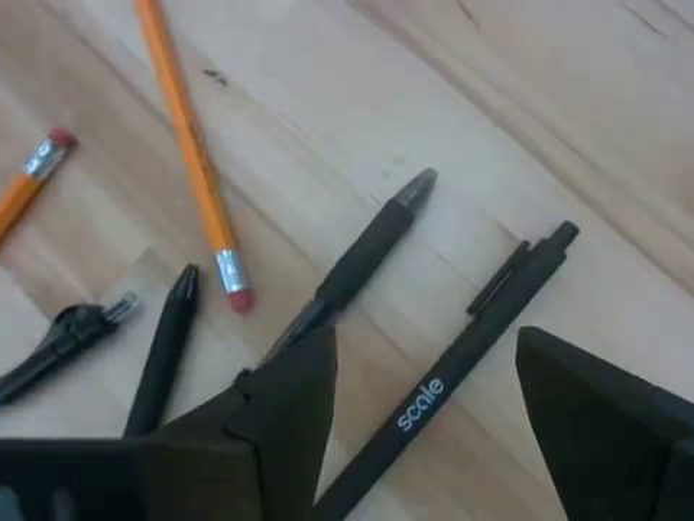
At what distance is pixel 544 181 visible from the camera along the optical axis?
0.15m

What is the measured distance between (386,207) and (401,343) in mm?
44

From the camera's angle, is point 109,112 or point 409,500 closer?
point 409,500

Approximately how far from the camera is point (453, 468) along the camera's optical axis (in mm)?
142

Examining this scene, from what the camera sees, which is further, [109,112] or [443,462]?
[109,112]

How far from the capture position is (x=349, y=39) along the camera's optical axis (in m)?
0.17

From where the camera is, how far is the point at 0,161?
18.1 centimetres

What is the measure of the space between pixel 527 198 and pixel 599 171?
0.083 ft

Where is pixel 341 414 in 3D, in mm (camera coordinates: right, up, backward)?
(-1, -49, -149)

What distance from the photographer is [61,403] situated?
0.16 meters

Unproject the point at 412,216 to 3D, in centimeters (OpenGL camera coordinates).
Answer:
(2.2, 1.4, -15.1)

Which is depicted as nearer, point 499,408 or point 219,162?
point 499,408

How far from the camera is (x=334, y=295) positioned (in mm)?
149

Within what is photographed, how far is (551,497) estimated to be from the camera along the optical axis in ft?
0.45

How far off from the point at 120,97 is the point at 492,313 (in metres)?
0.15

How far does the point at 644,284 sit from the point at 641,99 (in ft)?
0.20

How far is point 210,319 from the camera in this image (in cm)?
16.0

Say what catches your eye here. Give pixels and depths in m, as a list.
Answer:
- black pen [456,366]: 0.140 m
